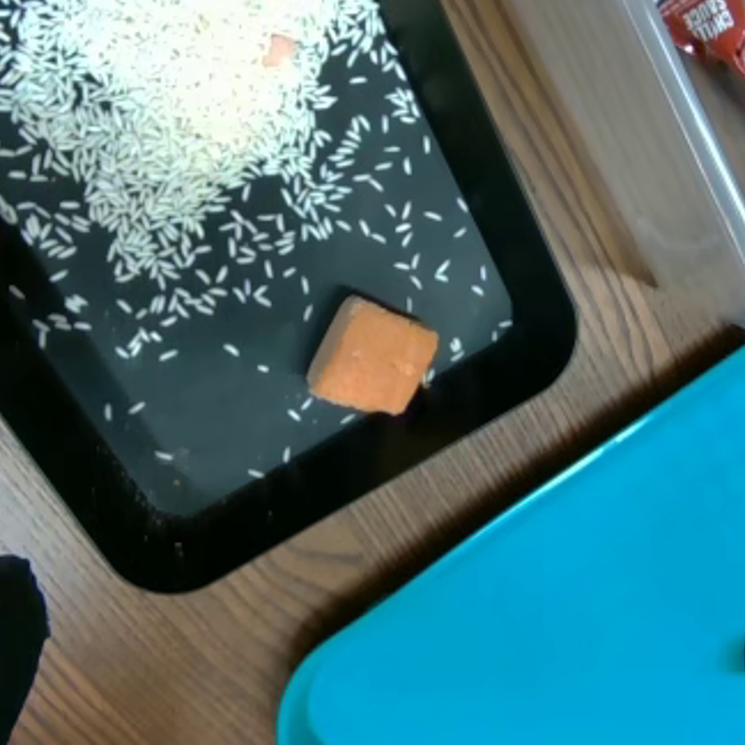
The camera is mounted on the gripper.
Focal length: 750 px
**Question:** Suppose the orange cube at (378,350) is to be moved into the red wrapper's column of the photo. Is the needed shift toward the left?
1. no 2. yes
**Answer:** 1.

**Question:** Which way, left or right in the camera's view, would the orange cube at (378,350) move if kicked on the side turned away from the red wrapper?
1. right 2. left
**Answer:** 1.

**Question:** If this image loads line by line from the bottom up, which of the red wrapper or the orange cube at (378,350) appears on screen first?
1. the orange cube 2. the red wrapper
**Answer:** 1.

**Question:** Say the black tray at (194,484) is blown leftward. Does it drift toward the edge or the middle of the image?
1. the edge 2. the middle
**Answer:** 1.

